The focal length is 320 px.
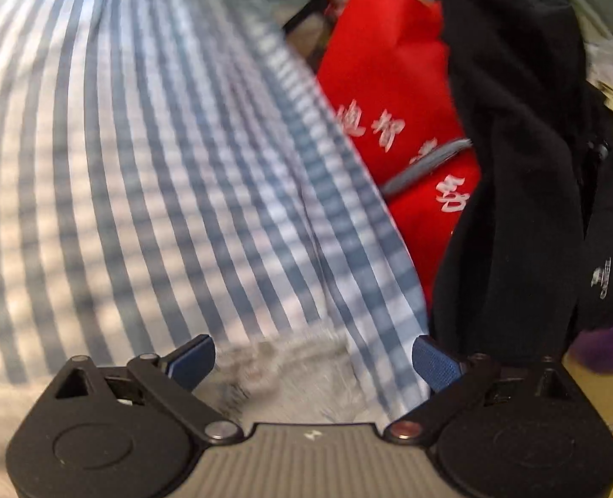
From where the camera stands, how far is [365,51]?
1.170 ft

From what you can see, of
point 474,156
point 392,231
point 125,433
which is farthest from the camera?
point 392,231

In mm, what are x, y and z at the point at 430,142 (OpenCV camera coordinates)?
(150, -131, 349)

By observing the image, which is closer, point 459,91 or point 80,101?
point 80,101

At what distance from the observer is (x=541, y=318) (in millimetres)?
257

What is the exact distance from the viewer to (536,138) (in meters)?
0.21

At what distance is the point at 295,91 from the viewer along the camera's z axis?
42.0 cm

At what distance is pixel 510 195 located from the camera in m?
0.24

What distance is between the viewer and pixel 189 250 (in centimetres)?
23.0

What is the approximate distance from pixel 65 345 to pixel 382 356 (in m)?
0.29

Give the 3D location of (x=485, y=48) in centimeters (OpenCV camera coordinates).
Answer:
(16.3, -18.9, 21.3)

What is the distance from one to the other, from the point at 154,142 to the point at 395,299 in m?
0.31

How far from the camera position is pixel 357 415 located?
0.824 ft

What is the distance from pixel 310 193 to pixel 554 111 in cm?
29.6

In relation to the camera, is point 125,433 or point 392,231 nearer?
point 125,433

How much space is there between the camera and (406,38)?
321mm

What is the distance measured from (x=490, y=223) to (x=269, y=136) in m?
0.28
